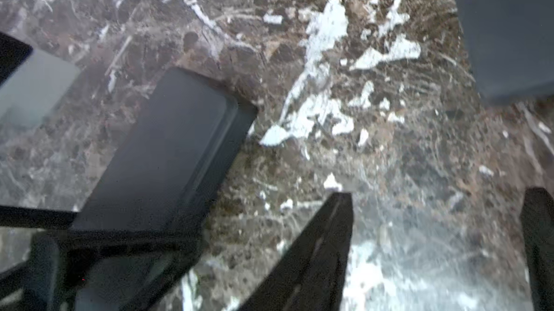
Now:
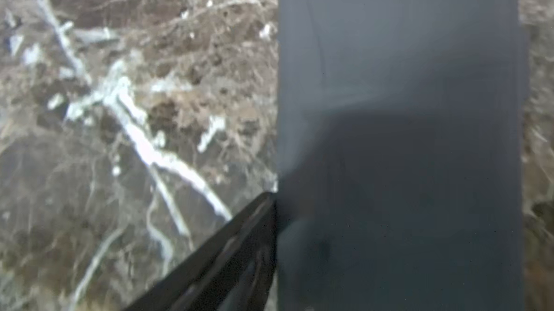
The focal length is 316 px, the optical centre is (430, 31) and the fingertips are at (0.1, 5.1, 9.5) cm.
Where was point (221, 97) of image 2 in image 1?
[242, 284]
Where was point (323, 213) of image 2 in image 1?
out of view
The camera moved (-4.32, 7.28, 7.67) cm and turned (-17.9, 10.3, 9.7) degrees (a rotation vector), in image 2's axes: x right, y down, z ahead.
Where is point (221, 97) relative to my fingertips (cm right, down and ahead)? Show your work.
In image 1: (242, 284)
Lens distortion: small, but non-square pixels can throw off triangulation
Depth by eye ≈ 12.0 cm
Right of the camera ≈ -7.9 cm
Down from the camera ≈ 2.3 cm
From the fingertips = (right, down, depth) − fingertips = (-7.9, 2.3, 12.0) − (0.1, 5.1, 9.5) = (-8.0, -2.8, 2.5) cm
Between the fingers? no
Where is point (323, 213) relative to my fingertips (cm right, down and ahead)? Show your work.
In image 1: out of view, so can't triangulate
Depth by eye ≈ 10.0 cm
Right of the camera ≈ -3.4 cm
Down from the camera ≈ 5.4 cm
From the fingertips = (right, down, depth) − fingertips = (-3.4, 5.4, 10.0) − (0.1, 5.1, 9.5) = (-3.5, 0.3, 0.5) cm
Between the fingers? maybe
